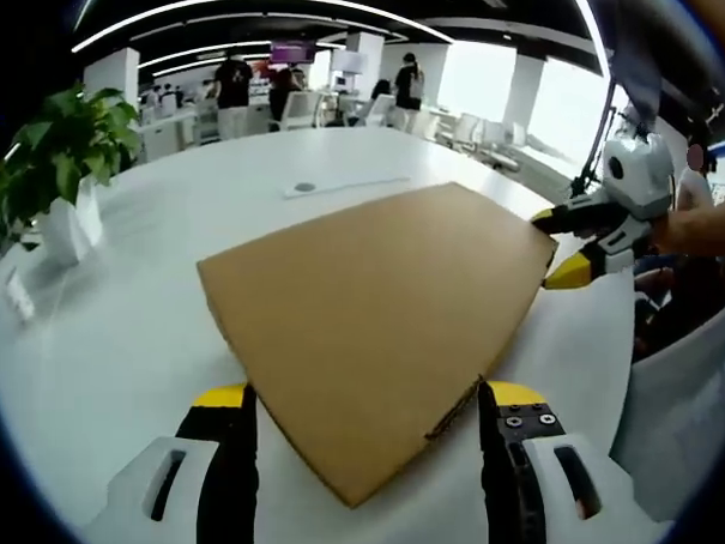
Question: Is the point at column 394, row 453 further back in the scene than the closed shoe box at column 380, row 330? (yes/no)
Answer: No

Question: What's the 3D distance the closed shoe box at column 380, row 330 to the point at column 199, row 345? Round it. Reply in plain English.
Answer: From the closed shoe box at column 380, row 330 to the point at column 199, row 345 it is 18 centimetres.

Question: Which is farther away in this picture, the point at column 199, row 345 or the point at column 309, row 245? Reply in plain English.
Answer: In this photo, of the point at column 199, row 345 and the point at column 309, row 245, the more distant one is the point at column 199, row 345.

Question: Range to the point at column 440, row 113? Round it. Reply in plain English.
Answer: In this image, the depth of the point at column 440, row 113 is roughly 372 centimetres.

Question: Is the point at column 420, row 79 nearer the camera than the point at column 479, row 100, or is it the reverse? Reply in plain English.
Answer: Between the point at column 420, row 79 and the point at column 479, row 100, the one that comes first in depth is the point at column 420, row 79.

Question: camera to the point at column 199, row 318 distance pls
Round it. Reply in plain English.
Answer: The distance between the camera and the point at column 199, row 318 comes out to 21 centimetres.

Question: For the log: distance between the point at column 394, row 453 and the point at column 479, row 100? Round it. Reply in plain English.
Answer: Going straight from the point at column 394, row 453 to the point at column 479, row 100 covers 574 centimetres.

